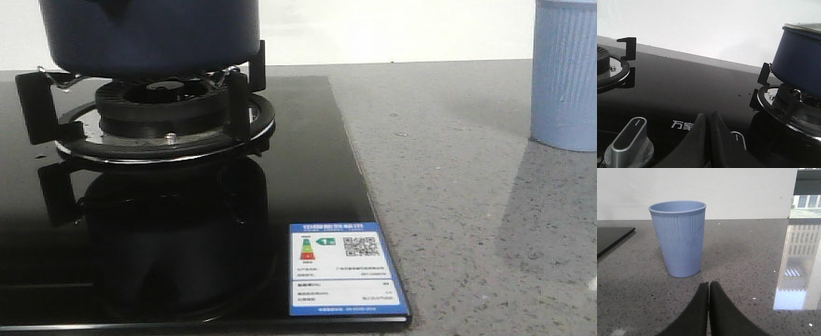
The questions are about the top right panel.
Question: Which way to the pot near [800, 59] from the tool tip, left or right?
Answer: right

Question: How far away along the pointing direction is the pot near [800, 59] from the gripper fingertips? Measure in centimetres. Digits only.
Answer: 15.2

